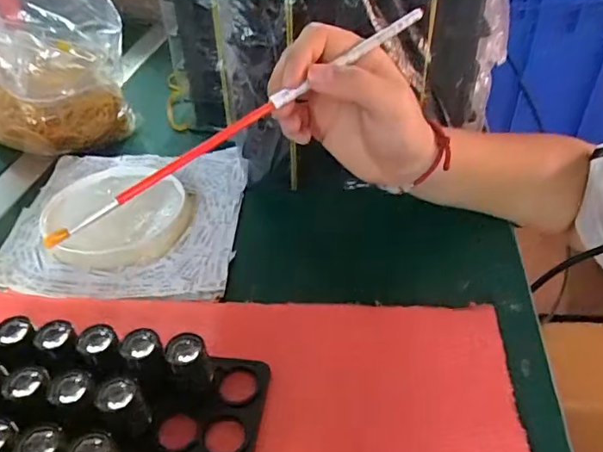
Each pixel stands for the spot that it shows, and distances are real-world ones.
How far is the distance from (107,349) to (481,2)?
0.33m

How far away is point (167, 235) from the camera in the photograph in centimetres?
41.6

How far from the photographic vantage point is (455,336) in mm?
323

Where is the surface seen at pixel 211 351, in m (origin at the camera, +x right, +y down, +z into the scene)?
(-0.057, 0.079, 0.320)

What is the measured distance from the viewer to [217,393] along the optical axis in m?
0.30

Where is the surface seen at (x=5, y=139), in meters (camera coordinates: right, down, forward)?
(-0.304, -0.089, 0.521)

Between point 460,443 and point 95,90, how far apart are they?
43.9cm

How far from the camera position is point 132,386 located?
27.3 cm

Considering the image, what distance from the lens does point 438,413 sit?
0.29m

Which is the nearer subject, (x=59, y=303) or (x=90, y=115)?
(x=59, y=303)

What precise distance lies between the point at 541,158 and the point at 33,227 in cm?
41.9

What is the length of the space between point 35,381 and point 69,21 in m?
0.40

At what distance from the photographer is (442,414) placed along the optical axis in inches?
11.22

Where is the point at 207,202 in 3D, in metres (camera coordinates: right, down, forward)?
(-0.084, -0.021, 0.456)

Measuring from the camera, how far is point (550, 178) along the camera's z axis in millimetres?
401

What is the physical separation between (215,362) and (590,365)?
2.084ft

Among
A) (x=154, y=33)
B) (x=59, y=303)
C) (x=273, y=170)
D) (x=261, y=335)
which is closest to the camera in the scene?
(x=261, y=335)

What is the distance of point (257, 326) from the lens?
1.092 feet

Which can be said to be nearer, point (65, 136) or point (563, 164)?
point (563, 164)

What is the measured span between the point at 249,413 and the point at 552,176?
0.944 ft

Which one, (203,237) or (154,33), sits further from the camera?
(154,33)

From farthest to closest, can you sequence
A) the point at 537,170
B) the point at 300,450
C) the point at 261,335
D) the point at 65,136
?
1. the point at 65,136
2. the point at 537,170
3. the point at 261,335
4. the point at 300,450

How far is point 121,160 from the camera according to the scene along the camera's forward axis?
20.25 inches
